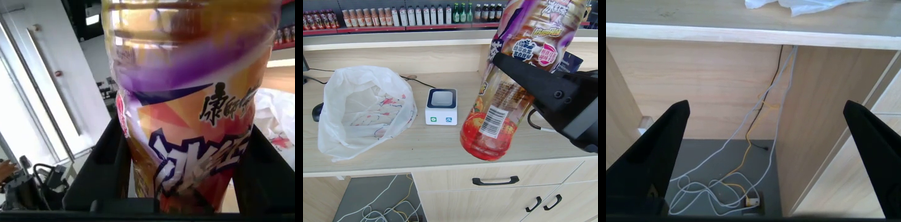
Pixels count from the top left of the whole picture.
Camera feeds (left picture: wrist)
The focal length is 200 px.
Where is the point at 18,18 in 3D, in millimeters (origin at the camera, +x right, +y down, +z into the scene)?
(-1668, -1208, 2759)

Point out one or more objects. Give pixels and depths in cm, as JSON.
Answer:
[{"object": "bottle", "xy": [192, 105], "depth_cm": 6.5}]

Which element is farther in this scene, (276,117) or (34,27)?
(34,27)

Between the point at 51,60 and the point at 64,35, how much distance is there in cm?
39.5

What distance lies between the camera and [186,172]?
3.11 inches

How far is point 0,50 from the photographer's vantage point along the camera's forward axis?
278.3cm

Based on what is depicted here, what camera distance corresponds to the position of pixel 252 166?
0.07 meters

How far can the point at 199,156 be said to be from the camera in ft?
0.25

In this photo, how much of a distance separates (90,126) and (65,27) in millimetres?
1441

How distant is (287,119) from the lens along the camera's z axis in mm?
493

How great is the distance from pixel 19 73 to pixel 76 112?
87.6 centimetres

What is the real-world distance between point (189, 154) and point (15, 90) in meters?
3.35

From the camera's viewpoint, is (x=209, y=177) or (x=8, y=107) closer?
(x=209, y=177)

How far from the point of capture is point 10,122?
9.617 ft

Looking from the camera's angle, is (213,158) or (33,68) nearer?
(213,158)

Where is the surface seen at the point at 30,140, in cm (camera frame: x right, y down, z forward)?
(-165.5, 42.8, 301.7)

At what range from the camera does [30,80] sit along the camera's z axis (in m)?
2.87

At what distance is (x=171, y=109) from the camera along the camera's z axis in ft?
0.22
